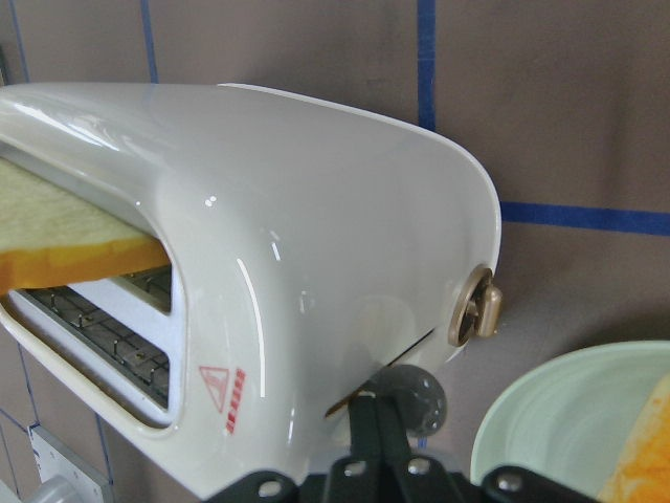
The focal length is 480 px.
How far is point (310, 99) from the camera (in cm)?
28.7
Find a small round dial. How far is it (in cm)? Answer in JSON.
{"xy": [476, 305], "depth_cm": 21.6}
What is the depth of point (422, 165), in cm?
19.8
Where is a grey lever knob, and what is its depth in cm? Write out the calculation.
Pixel: (420, 400)
Edges: (384, 368), (440, 425)
Span in the image = sqrt((440 - 384)^2 + (425 - 368)^2) = 80 px
Actual span ≈ 2.5 cm
Depth = focal length * actual span / span in the image = 480 * 2.5 / 80 = 15.0 cm
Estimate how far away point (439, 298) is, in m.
0.193
